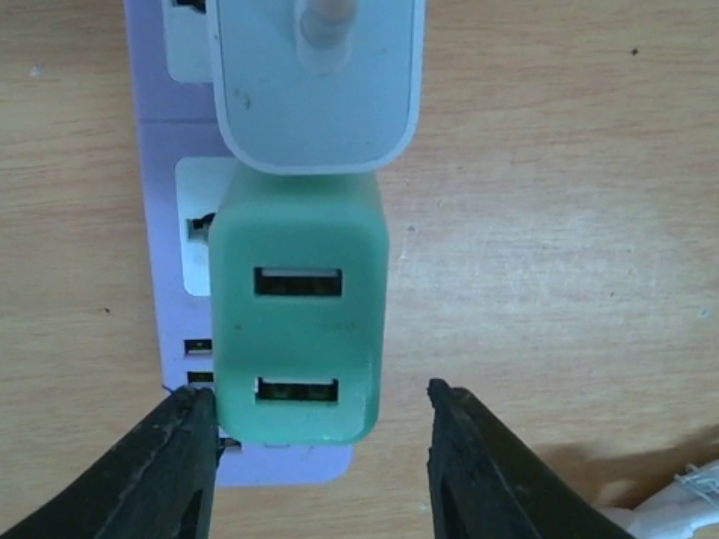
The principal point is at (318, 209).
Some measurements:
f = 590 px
Locate the purple power strip relative to the gripper fingertips. Express the answer as x, y, z in m on the camera axes x right, y down, z forward.
Answer: (-0.033, -0.046, 0.029)
